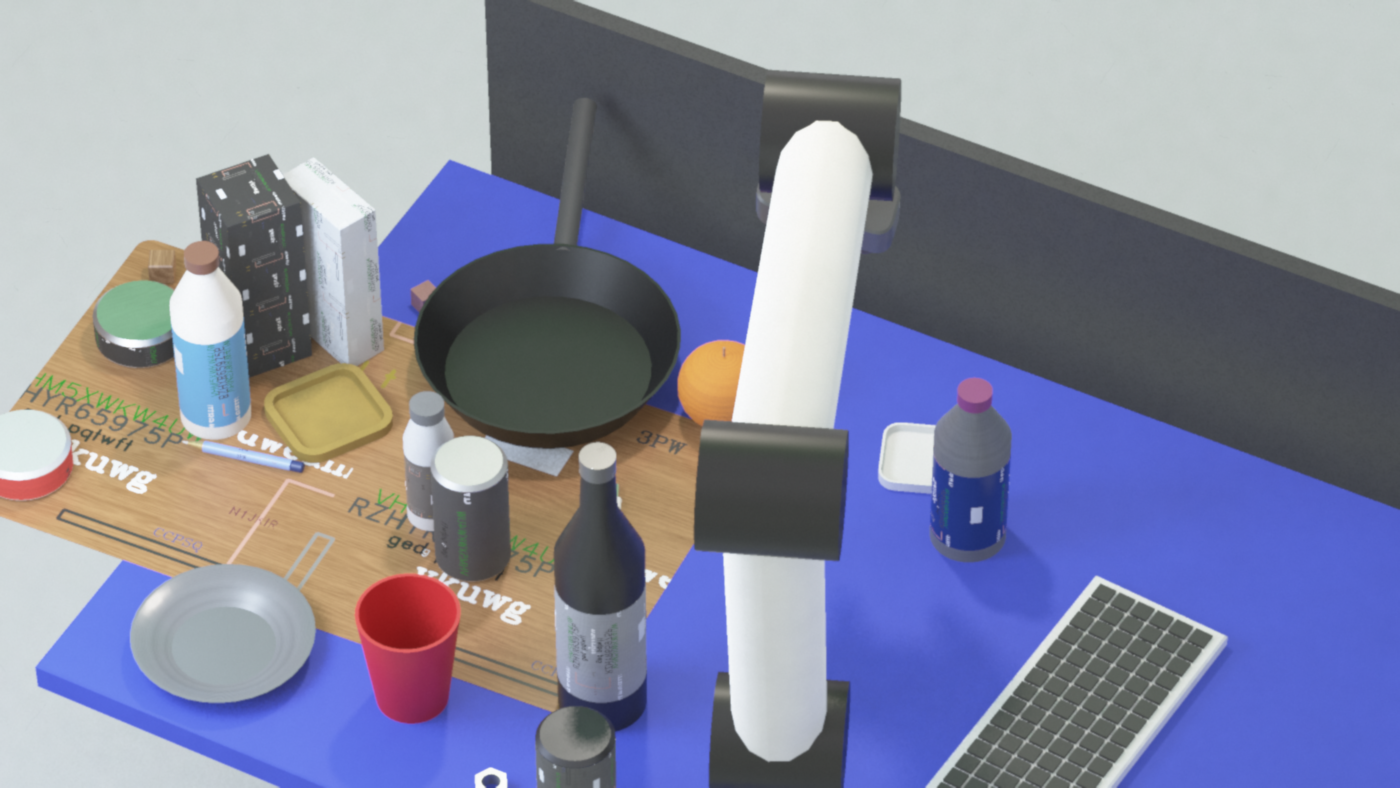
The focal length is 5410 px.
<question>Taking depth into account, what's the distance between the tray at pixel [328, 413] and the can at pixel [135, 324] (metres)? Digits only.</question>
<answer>0.20</answer>
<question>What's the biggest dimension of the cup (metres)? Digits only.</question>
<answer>0.13</answer>
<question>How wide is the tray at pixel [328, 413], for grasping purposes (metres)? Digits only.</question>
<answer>0.10</answer>
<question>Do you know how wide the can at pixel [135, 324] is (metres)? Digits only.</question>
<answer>0.07</answer>
